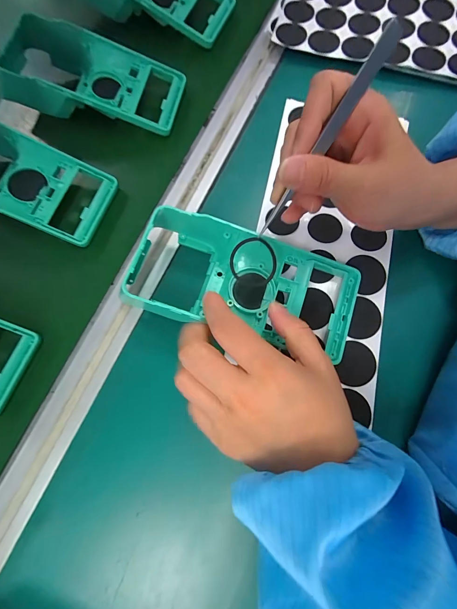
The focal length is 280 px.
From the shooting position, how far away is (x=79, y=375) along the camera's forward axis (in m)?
0.248

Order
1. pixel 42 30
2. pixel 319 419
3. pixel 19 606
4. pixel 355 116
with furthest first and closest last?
pixel 42 30
pixel 19 606
pixel 355 116
pixel 319 419

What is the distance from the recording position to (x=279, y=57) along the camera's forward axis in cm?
34.5

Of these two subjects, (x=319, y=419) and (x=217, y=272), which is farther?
(x=217, y=272)

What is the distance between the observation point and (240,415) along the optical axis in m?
0.150

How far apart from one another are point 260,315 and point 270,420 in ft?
0.310

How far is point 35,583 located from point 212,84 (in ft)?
1.686

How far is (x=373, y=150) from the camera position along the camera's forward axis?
0.171m

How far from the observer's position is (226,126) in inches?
12.59

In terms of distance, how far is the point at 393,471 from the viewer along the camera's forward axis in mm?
127

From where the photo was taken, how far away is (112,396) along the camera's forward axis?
0.795 feet

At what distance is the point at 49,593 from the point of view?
0.200 metres

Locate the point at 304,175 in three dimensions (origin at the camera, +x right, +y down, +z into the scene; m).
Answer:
(0.045, -0.074, 0.170)

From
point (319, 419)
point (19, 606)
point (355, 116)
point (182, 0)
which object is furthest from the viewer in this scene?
point (182, 0)

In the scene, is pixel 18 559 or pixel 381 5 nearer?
pixel 18 559

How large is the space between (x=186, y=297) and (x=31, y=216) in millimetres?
170

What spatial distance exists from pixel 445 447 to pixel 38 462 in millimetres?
294

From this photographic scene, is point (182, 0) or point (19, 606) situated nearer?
point (19, 606)

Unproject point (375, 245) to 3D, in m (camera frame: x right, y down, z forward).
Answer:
(0.126, -0.049, 0.242)

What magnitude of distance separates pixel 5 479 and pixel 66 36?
438 mm

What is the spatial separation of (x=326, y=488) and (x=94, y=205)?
0.999 ft

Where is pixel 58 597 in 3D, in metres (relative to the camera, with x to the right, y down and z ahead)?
(-0.125, 0.216, 0.200)

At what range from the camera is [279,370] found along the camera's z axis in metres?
0.146
